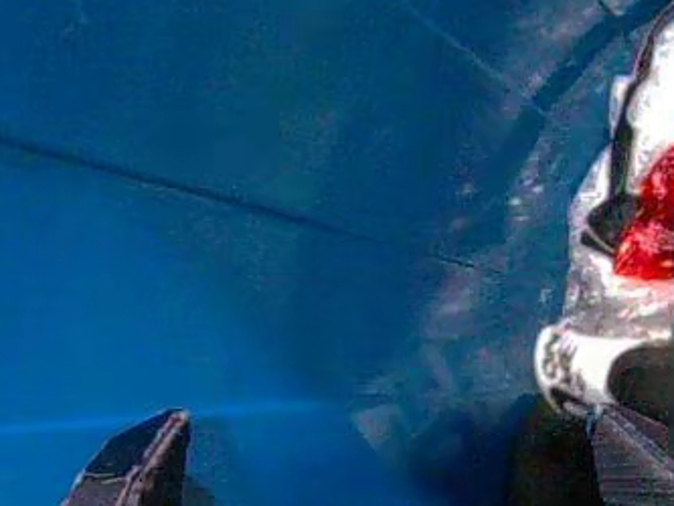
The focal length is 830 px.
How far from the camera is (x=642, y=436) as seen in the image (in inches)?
4.23

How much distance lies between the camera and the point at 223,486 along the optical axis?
140 mm

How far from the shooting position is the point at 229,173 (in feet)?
0.557

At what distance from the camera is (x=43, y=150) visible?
0.407ft

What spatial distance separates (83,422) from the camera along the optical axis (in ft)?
0.409

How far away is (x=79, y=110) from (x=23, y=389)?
0.044 m

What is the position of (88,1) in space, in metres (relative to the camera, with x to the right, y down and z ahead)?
(-0.037, -0.037, 0.124)

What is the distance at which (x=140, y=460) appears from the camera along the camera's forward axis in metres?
0.101

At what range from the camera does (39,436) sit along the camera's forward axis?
0.116 meters

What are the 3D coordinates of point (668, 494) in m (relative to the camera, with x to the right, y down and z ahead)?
(0.037, 0.027, 0.093)

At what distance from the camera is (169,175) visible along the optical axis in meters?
0.151

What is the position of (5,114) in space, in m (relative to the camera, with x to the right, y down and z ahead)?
(-0.048, -0.020, 0.117)

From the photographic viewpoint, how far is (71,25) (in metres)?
0.123
